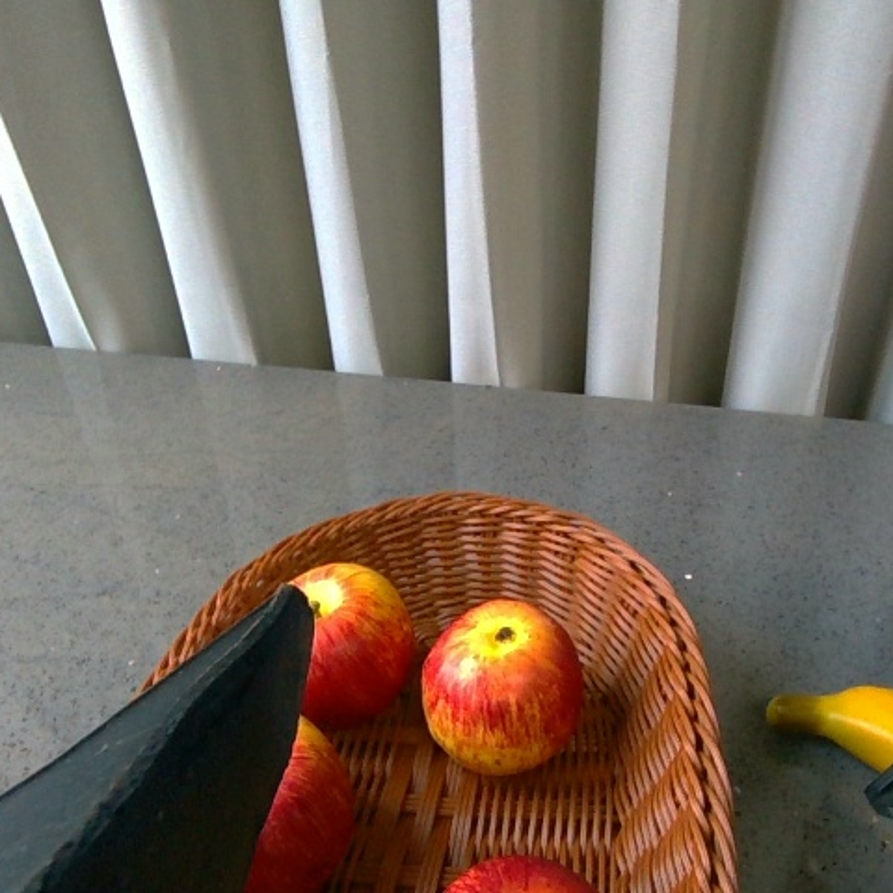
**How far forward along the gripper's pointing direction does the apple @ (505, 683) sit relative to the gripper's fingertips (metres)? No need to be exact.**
About 0.13 metres

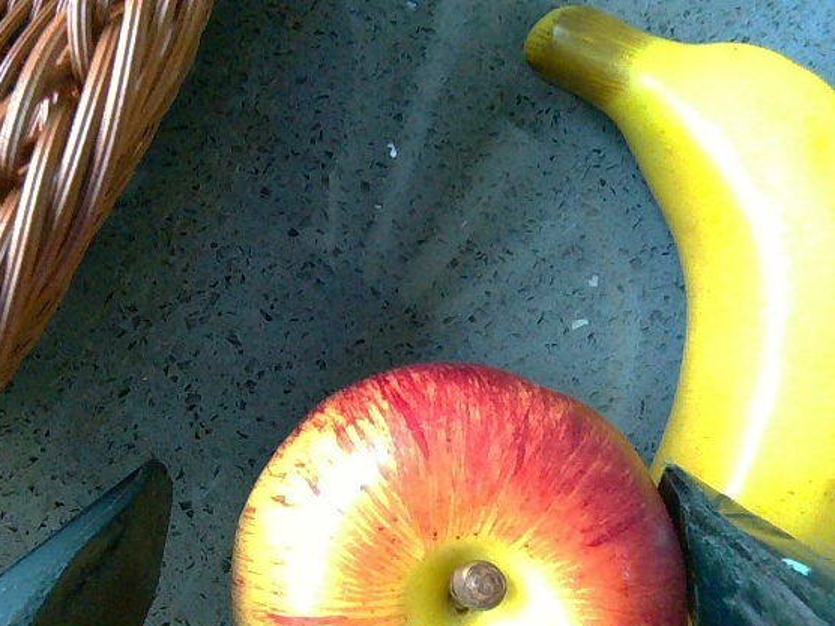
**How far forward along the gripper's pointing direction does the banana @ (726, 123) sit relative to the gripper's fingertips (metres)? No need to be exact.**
About 0.06 metres

